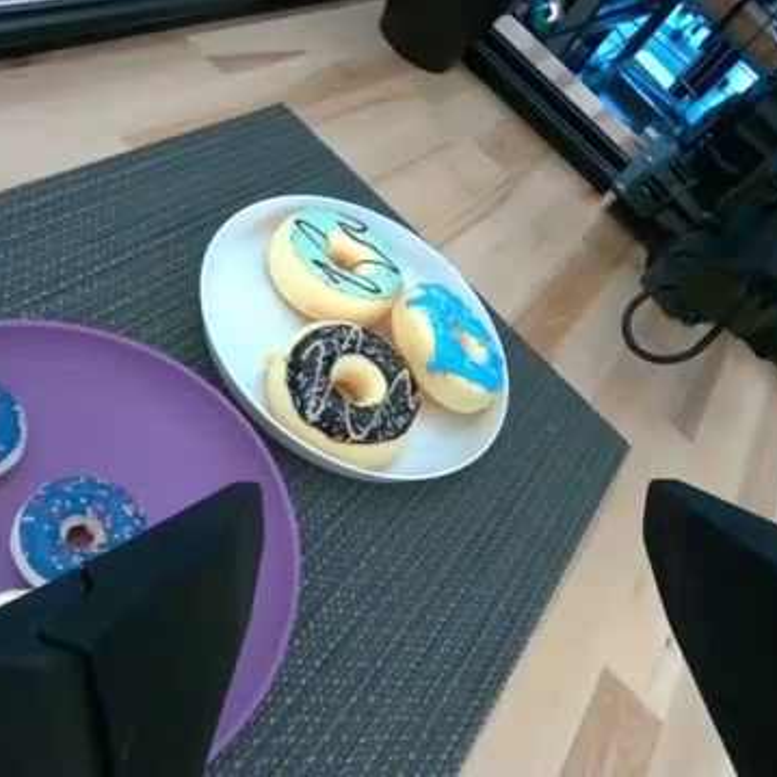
Sideways, where's the purple plate at pixel 135,423 compared to the fingertips?

left: 12.7 cm

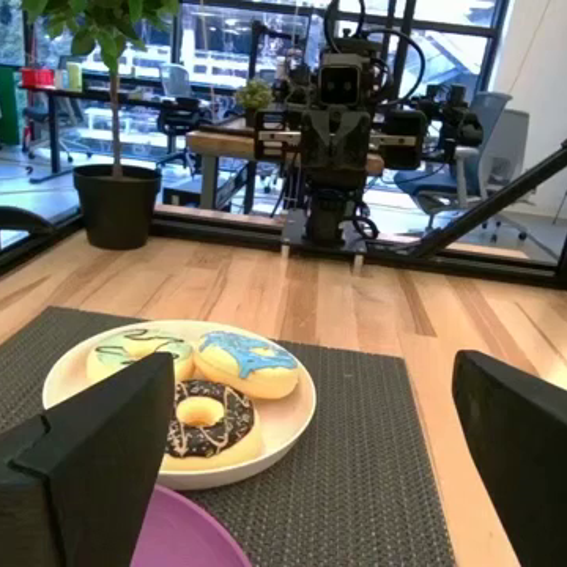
Sideways, where's the purple plate at pixel 185,541 compared to the fingertips?

left: 5.4 cm

